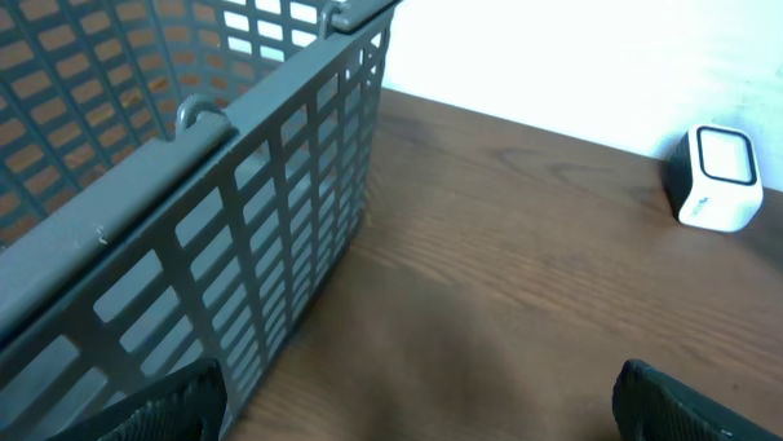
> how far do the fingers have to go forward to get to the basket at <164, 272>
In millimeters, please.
roughly 58 mm
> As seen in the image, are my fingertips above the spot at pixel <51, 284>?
no
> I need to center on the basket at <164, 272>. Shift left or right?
left
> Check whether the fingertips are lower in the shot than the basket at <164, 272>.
yes
